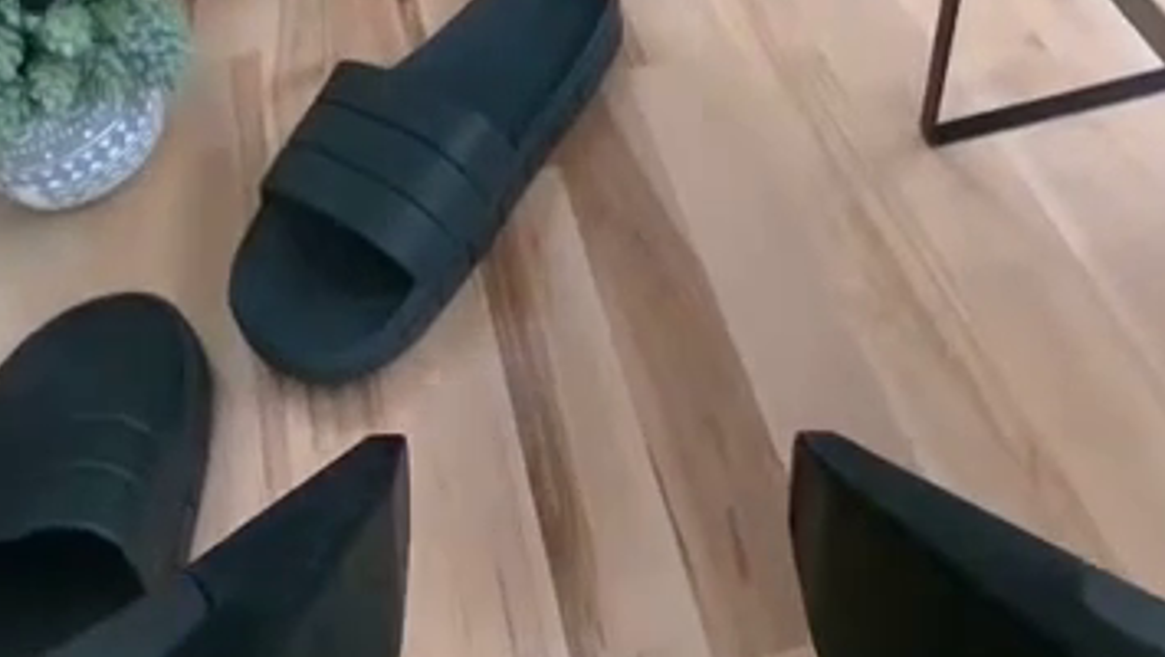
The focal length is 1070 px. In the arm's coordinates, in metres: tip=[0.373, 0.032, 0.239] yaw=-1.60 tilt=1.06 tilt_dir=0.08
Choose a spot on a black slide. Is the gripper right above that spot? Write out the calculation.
Black slide: pixel (415, 149)
Going straight down, the gripper lands: below the image
Error right in the image ~ -0.086 m
Error up in the image ~ 0.259 m
Image right, in the arm's axes = (cos(yaw), sin(yaw)) = (cos(-1.60), sin(-1.60)) = (-0.029, -1.000)
Image up, in the arm's axes = (-sin(yaw), cos(yaw)) = (1.000, -0.029)
Move = error right * image right + error up * image up = -0.086 * (-0.029, -1.000) + 0.259 * (1.000, -0.029) = (0.261, 0.078) m
Target = tip + move = (0.373, 0.032) + (0.261, 0.078) = (0.634, 0.110) m
Distance to move = sqrt(0.261**2 + 0.078**2) = 0.272 m
Lined up (within 0.02 m)? 0.272 >= 0.02, so no
